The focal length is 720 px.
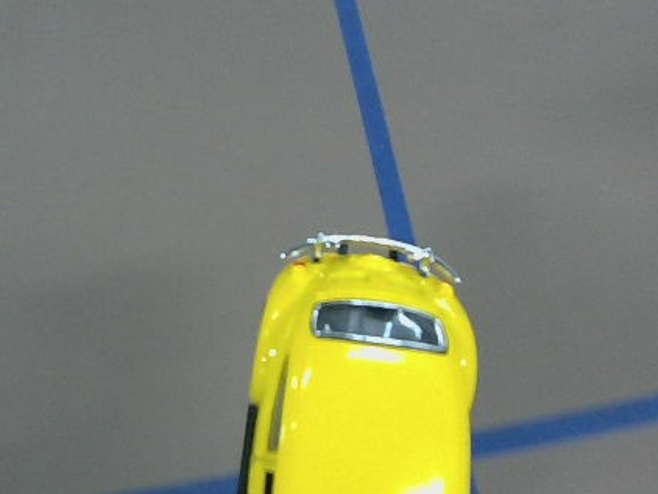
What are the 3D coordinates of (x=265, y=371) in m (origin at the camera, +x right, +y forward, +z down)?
(-0.013, 0.152, 0.026)

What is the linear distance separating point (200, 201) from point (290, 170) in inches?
1.63

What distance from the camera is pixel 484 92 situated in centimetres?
31.9

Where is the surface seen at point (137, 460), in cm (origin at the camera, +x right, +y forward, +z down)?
(-7.3, 27.5, 8.1)

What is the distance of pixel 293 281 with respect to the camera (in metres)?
0.158

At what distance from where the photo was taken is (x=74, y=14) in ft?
1.121

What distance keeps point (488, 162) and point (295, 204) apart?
0.273ft

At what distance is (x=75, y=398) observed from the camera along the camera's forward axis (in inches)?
11.13

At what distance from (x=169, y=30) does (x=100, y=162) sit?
7.5cm

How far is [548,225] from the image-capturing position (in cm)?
29.8

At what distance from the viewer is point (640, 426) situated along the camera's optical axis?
273mm

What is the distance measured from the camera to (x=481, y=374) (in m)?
0.280

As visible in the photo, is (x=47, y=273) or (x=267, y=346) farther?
(x=47, y=273)

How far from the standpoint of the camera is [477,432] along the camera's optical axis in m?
0.275

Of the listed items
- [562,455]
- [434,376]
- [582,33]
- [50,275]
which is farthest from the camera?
[582,33]

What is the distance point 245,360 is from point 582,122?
17.3cm

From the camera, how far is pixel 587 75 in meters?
0.319

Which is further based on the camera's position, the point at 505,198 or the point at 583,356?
the point at 505,198

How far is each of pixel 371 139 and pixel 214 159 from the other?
70 mm

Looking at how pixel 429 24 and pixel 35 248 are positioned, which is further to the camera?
pixel 429 24

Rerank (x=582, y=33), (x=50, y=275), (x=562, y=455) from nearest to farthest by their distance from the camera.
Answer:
1. (x=562, y=455)
2. (x=50, y=275)
3. (x=582, y=33)

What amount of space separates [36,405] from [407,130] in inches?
7.54

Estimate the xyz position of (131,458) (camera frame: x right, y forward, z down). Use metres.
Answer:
(-0.075, 0.275, 0.081)
